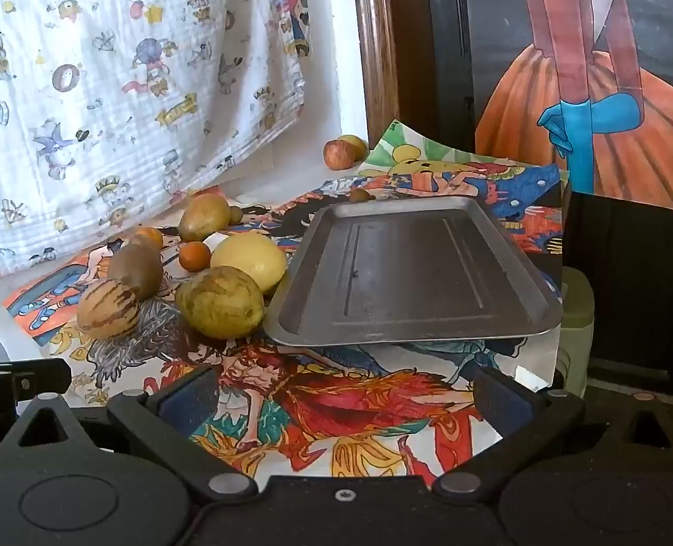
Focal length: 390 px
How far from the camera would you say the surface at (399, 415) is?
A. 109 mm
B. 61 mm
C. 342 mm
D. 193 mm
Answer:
D.
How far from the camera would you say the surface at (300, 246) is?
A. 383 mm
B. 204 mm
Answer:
A.
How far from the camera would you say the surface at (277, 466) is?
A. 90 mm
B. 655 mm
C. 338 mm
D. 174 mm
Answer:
D.
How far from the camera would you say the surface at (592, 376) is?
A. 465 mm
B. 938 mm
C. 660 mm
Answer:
B.
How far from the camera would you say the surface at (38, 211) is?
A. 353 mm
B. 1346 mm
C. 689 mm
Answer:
A.
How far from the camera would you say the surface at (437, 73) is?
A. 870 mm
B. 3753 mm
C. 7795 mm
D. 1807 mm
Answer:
A.
